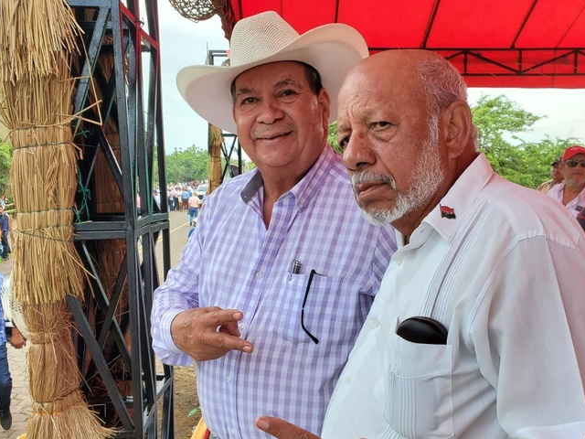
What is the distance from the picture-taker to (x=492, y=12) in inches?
215

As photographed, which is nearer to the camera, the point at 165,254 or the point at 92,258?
the point at 92,258

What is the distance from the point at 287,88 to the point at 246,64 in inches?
6.7

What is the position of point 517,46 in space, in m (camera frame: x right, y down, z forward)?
(3.09, -2.37, 6.37)

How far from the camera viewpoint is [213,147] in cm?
781

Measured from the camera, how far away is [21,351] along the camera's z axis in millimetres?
7277

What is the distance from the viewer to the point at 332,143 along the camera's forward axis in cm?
2081

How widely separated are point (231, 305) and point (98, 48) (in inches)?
60.3

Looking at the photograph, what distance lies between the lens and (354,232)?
1.57 meters

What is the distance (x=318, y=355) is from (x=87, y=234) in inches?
59.0

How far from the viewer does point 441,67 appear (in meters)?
1.10

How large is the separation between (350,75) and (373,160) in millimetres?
224

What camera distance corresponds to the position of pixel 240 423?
5.06 ft

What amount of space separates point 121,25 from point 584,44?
6.34m

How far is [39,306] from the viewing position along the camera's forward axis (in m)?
2.37

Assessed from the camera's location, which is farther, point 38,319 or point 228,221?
point 38,319

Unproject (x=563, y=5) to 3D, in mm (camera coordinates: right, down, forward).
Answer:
(3073, -2419, 5253)

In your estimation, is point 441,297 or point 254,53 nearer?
point 441,297

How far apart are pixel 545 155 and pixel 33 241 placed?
68.3ft

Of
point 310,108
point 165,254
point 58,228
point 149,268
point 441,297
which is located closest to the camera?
point 441,297

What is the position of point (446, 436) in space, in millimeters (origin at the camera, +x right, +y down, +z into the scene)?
(301, 423, 911)

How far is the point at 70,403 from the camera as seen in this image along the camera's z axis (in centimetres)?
250

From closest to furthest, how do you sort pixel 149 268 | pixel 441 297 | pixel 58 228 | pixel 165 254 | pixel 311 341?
pixel 441 297, pixel 311 341, pixel 58 228, pixel 149 268, pixel 165 254
